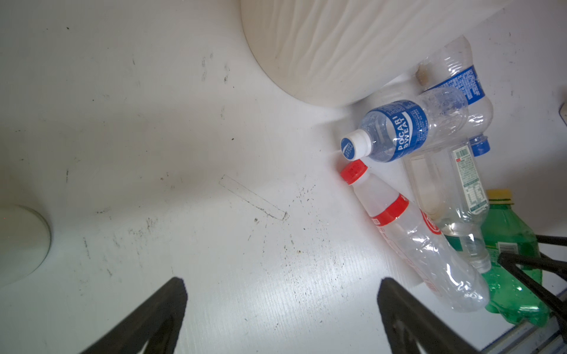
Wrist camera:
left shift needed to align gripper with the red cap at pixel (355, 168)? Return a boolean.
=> false
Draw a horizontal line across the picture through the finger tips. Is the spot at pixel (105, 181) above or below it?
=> above
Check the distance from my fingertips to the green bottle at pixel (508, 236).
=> 33.6 centimeters
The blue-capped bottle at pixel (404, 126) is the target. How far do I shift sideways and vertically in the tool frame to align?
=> right: 13.0 centimeters and up: 3.8 centimeters
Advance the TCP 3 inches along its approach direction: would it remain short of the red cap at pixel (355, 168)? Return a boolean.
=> true
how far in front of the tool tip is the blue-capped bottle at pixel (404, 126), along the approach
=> 14.9 centimeters
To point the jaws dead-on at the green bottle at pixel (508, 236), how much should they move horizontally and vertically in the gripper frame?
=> right: 29.4 centimeters and down: 9.3 centimeters
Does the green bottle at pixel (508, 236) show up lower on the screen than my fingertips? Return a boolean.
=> false
